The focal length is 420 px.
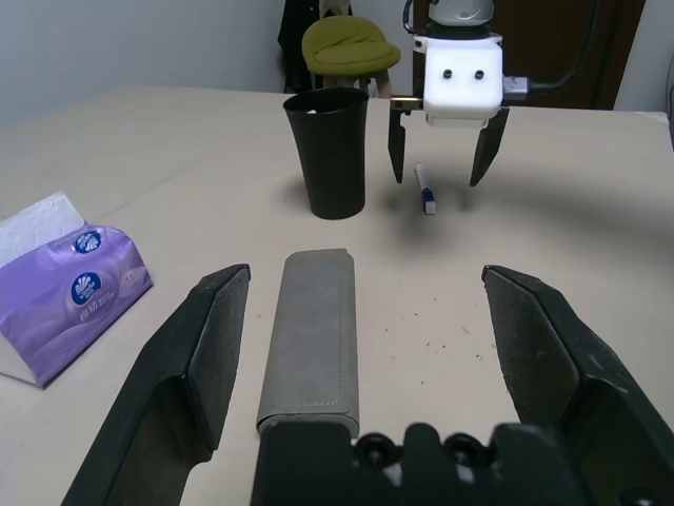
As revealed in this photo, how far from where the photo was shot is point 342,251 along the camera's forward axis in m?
0.335

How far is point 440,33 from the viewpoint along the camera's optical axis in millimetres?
298

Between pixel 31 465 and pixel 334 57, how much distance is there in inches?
61.27

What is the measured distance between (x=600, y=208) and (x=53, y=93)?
1606mm

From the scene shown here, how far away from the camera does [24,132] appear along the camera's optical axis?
816mm

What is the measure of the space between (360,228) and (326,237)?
0.117ft

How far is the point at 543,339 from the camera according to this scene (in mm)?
91

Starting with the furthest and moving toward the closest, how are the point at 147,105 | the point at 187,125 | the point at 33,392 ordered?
the point at 147,105
the point at 187,125
the point at 33,392

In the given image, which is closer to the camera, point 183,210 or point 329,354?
point 329,354

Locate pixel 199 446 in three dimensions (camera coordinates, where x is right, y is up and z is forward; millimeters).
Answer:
(-29, -41, 86)

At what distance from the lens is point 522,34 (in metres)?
2.046

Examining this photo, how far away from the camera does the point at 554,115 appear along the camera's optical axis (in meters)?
0.598

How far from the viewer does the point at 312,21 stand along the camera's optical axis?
2.023 m

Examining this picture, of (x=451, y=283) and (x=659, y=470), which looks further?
(x=451, y=283)

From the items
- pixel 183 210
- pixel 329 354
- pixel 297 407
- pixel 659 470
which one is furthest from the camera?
pixel 183 210

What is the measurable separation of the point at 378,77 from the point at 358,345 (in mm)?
1490

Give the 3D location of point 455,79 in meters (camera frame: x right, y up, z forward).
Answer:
(0.080, 0.117, 0.275)

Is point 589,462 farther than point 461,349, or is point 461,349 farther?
point 461,349

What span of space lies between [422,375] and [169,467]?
211 mm

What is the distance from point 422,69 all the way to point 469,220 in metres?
0.162

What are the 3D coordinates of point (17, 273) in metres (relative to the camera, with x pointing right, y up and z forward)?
(-0.223, -0.014, 0.285)

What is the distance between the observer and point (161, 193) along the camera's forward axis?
523 millimetres

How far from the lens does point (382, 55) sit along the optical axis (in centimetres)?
149.9
